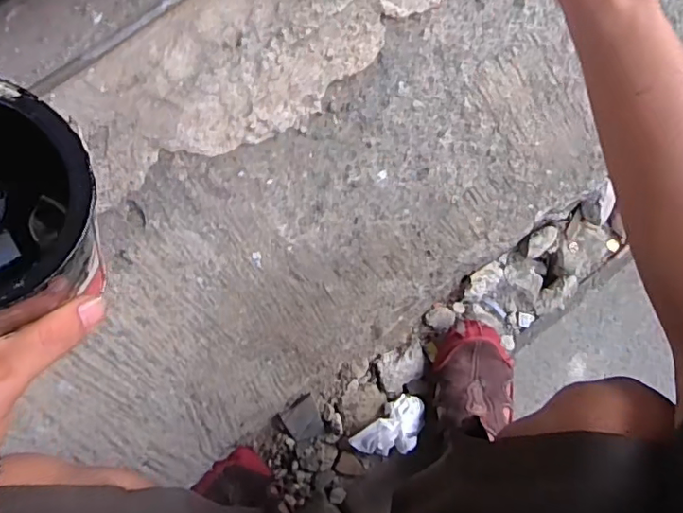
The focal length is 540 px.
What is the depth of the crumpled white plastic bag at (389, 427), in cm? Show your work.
Edges: (361, 453), (421, 399)
Physical span ≈ 9.9 cm
Span in the image = √((421 - 361)² + (453 - 399)²) = 81 px
Depth = focal length · physical span / span in the image = 540 · 9.9 / 81 = 66.0 cm
